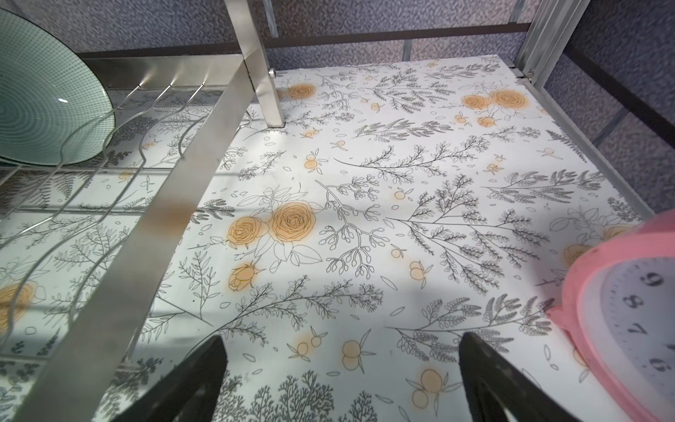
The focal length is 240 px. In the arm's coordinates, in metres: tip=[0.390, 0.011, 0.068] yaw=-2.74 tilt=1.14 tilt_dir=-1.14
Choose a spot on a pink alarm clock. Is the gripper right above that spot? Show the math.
Pink alarm clock: pixel (621, 310)
Going straight down, the gripper lands at: (347, 369)
Gap right in the picture ~ 0.140 m
Gap up in the picture ~ 0.019 m
Picture right, in the arm's axes = (cos(yaw), sin(yaw)) = (cos(-2.74), sin(-2.74)) = (-0.920, -0.391)
Picture up, in the arm's axes = (-sin(yaw), cos(yaw)) = (0.391, -0.920)
Move = gap right * picture right + gap up * picture up = 0.140 * (-0.920, -0.391) + 0.019 * (0.391, -0.920) = (-0.121, -0.072) m
Target = tip + move = (0.390, 0.011) + (-0.121, -0.072) = (0.269, -0.061) m
Distance to move = sqrt((-0.121)**2 + (-0.072)**2) = 0.141 m
Lined up (within 0.02 m)? 0.141 >= 0.02, so no
